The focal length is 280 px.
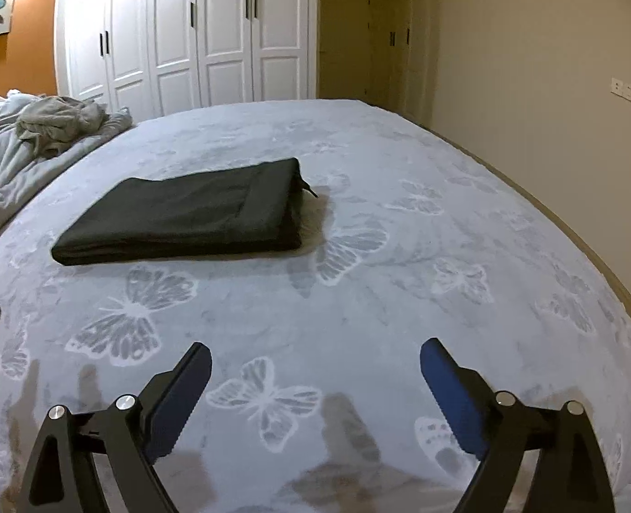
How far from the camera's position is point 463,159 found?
0.587 m

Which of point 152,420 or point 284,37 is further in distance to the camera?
point 284,37

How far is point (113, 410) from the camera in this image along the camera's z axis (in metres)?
0.059

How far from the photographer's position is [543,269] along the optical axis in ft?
0.858

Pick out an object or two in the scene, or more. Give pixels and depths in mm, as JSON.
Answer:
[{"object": "folded pants", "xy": [188, 212], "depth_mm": 280}]

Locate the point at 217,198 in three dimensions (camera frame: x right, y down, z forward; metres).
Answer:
(-0.114, -0.067, 0.308)

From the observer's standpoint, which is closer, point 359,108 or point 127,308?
point 127,308

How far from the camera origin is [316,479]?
120mm

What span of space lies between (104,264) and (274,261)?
0.214 meters

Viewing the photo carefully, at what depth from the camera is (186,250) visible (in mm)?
286

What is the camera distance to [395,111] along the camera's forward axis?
3266 millimetres

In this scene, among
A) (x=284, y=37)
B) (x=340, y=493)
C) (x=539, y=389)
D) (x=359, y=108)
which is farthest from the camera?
(x=284, y=37)

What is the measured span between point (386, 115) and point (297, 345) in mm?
1057

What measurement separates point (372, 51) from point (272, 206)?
4.342m

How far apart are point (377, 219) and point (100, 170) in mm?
758

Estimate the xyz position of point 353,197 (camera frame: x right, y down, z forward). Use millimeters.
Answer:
(52, -83, 384)

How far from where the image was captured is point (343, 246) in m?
0.290

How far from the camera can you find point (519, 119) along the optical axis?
4.329ft
